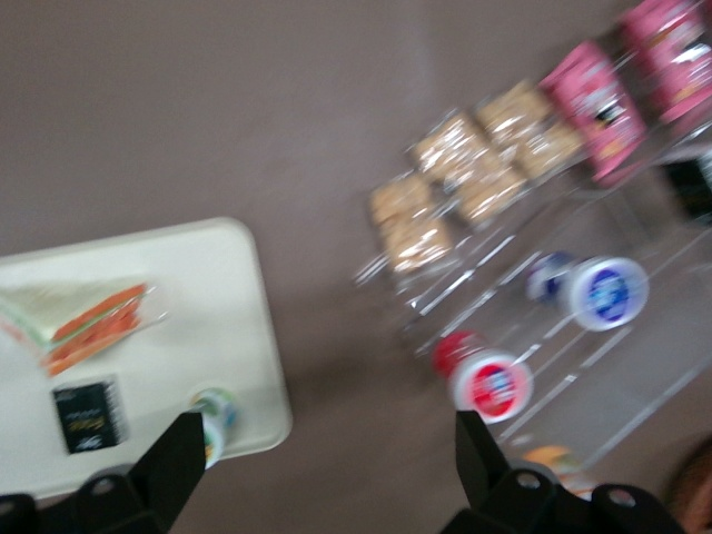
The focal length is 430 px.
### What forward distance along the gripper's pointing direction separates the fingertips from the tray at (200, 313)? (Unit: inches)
12 inches

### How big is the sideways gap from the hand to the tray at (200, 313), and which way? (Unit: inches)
left: 7 inches

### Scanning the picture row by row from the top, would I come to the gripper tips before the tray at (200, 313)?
no

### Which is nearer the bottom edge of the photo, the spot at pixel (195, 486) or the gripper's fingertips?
the spot at pixel (195, 486)

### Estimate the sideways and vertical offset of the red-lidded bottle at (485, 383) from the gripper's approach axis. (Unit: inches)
right: 4 inches, then down: 2 inches

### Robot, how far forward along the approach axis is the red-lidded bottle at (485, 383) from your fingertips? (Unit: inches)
7 inches

